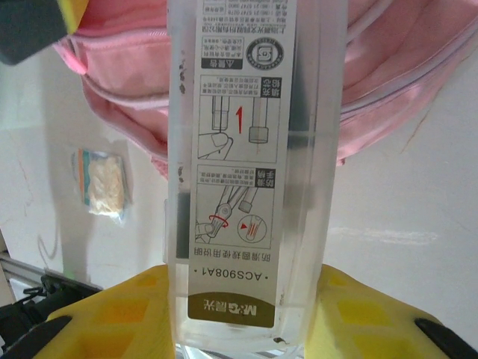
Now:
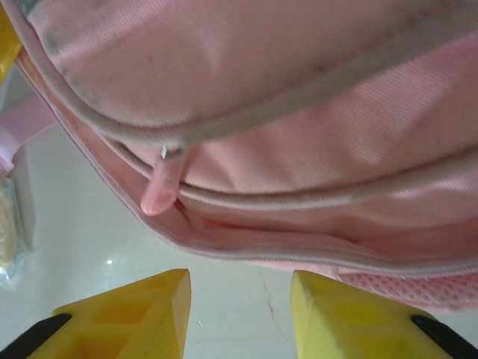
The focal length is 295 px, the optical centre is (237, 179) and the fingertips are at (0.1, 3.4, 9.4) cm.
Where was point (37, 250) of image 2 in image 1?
[135, 204]
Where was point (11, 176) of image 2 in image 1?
[120, 155]
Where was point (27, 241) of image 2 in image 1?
[129, 197]
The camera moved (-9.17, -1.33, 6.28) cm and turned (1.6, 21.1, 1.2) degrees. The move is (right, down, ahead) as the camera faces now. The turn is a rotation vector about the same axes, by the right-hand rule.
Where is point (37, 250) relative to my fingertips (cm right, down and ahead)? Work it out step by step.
Match in image 1: (135, 204)
Lens distortion: small
With the camera's turn undone = (135, 204) rotated by (-1.6, -21.1, -1.2) degrees = (-12, 223)
Shift in x = -12 − 37 = -49 px
Pixels from centre = -12 − 237 = -249 px
Depth = (focal length × move right − pixels from centre × move ahead) ÷ shift = (295 × (-9.17) − (-249) × 6.28) ÷ (-49) = (-2705.15 − (-1563.72)) ÷ (-49) = -1141.43 ÷ (-49) = 23.3 cm
Right of the camera ≈ -16.1 cm
Down from the camera ≈ 5.8 cm
Offset = (right, down, depth) − fingertips = (-16.1, 5.8, 23.3) − (0.1, 3.4, 9.4) = (-16.2, 2.4, 13.9) cm
Would closing now pinch that exact spot? no
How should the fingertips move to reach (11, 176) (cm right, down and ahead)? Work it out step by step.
Match in image 1: (120, 155)
Lens distortion: small
With the camera's turn undone = (120, 155) rotated by (-1.6, -21.1, -1.2) degrees = (-36, 163)
Shift in x = -36 − 11 = -47 px
Pixels from centre = -36 − 237 = -273 px
Depth = (focal length × move right − pixels from centre × move ahead) ÷ shift = (295 × (-9.17) − (-273) × 6.28) ÷ (-47) = (-2705.15 − (-1714.44)) ÷ (-47) = -990.71 ÷ (-47) = 21.1 cm
Right of the camera ≈ -16.4 cm
Down from the camera ≈ -0.2 cm
Offset = (right, down, depth) − fingertips = (-16.4, -0.2, 21.1) − (0.1, 3.4, 9.4) = (-16.5, -3.6, 11.7) cm
Would closing now pinch that exact spot? no
